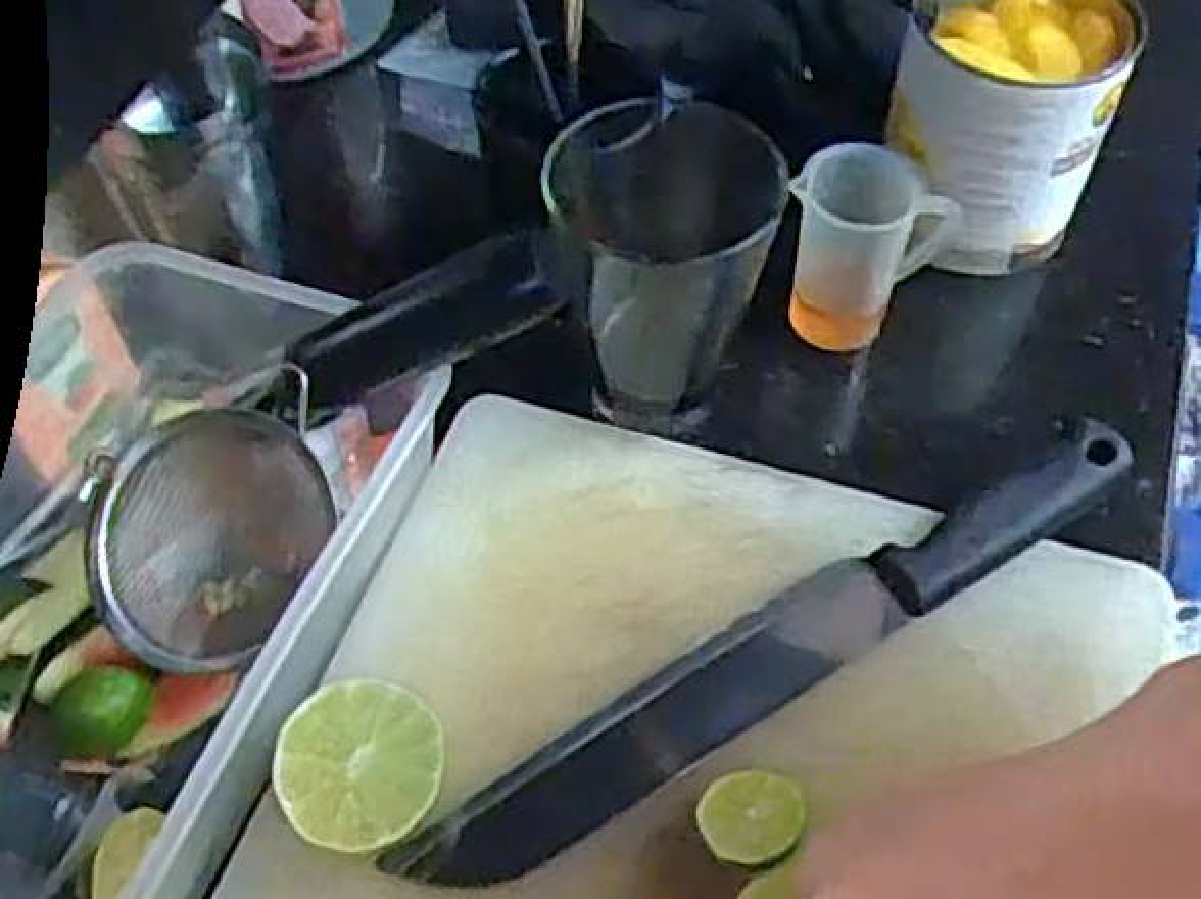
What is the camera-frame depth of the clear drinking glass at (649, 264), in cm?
51.5
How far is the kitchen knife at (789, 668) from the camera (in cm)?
46.3
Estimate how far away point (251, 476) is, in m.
0.444
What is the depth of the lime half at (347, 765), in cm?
42.0
